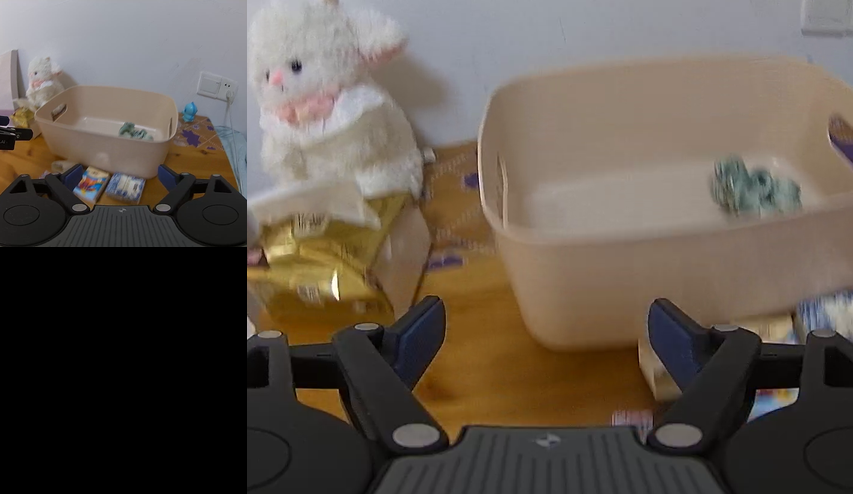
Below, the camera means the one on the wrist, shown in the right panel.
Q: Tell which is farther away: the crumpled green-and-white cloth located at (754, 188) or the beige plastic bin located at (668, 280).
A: The crumpled green-and-white cloth.
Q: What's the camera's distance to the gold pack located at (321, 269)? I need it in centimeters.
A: Roughly 29.6 centimeters.
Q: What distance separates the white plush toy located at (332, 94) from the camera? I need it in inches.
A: Roughly 13.3 inches.
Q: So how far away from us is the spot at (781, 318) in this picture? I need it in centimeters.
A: Roughly 27.3 centimeters.
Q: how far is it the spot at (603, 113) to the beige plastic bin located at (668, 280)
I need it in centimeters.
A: Roughly 19.6 centimeters.
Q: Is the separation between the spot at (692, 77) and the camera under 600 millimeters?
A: Yes.
